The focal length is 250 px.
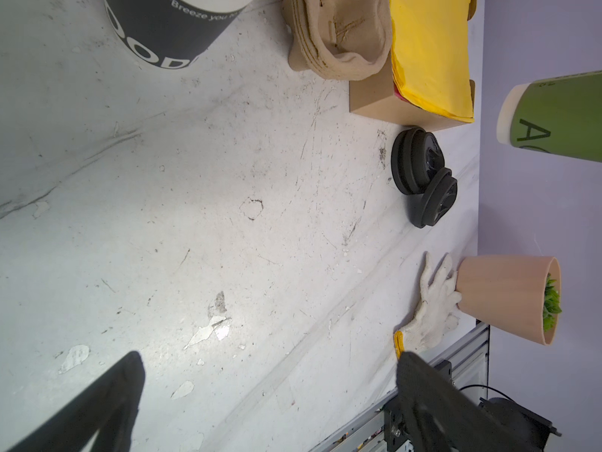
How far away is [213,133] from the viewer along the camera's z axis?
0.684 ft

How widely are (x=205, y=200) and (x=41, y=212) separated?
0.343 ft

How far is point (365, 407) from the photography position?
0.364 m

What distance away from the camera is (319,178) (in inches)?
11.40

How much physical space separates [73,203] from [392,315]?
1.304 feet

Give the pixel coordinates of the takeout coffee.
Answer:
(576, 117)

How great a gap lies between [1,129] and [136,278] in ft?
0.374

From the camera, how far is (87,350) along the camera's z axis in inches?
6.29

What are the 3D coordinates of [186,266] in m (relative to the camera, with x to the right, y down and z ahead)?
(-0.095, 0.031, 0.200)

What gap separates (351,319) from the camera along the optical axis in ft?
1.106

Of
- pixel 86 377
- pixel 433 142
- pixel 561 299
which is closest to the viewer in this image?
pixel 86 377

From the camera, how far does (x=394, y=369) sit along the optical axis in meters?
0.407

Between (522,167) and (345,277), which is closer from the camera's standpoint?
(345,277)

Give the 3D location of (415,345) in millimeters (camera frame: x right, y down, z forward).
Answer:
(177, 176, 427)

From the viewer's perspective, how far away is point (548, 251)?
1.895ft

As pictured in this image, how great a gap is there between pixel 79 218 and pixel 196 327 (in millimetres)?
116

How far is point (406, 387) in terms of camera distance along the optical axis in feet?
0.315

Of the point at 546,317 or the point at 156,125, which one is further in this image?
the point at 546,317
